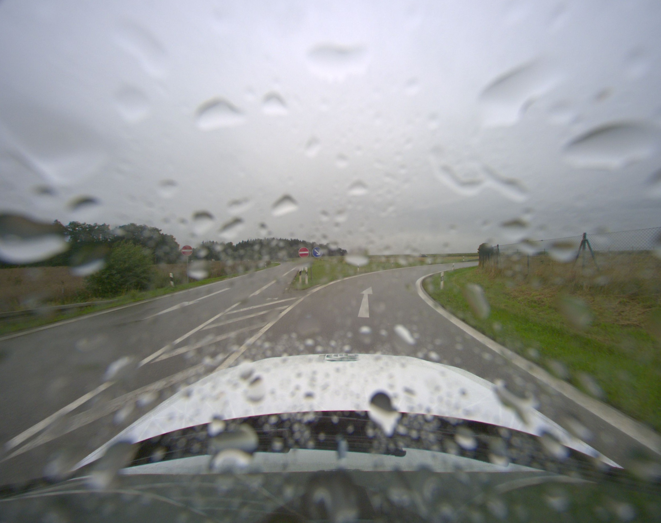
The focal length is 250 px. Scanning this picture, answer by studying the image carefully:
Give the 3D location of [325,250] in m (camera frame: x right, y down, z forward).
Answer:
(-0.70, -0.70, 17.75)

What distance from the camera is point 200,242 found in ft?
58.8

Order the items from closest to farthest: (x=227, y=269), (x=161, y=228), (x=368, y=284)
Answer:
(x=368, y=284), (x=161, y=228), (x=227, y=269)

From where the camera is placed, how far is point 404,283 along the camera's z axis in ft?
50.4

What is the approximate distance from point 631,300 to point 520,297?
3083 millimetres

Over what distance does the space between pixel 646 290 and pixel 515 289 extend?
4.13m

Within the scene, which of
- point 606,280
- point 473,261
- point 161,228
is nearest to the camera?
point 606,280

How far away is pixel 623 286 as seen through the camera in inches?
260

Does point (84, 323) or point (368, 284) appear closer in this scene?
point (84, 323)

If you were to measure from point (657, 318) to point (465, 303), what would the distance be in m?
4.04

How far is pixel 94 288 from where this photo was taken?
12941 mm

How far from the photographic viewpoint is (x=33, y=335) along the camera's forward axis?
561 centimetres

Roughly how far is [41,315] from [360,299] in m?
9.38

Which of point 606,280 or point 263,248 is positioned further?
point 263,248

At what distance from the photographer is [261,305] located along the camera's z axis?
8083 mm

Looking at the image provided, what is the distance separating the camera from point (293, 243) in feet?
57.0

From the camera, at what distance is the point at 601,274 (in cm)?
728

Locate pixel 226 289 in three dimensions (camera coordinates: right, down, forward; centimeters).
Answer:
(-590, 157, 1336)

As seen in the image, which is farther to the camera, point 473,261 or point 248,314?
point 473,261

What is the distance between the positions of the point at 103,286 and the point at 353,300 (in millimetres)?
13588

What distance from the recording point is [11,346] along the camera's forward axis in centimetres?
589

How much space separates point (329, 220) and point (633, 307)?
14362mm

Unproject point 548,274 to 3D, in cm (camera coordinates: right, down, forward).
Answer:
(830, 57, 962)
